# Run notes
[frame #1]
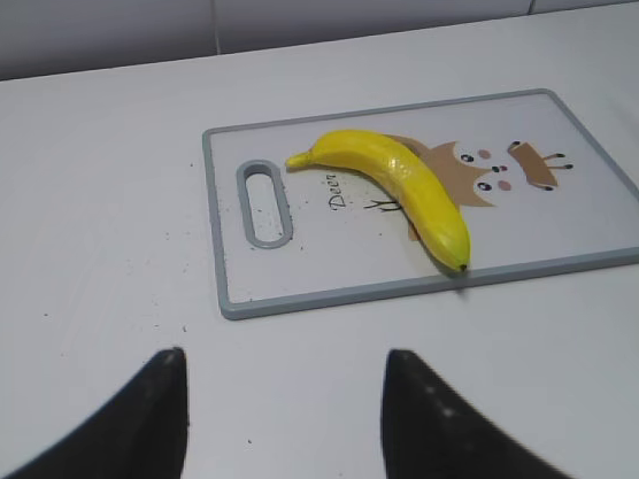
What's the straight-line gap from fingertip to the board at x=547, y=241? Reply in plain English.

Roughly 0.406 m.

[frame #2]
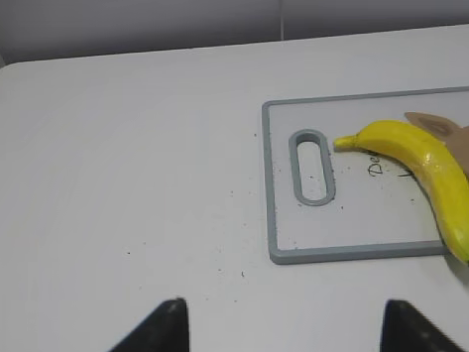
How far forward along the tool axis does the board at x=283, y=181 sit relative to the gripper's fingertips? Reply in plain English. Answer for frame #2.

Around 0.368 m to go.

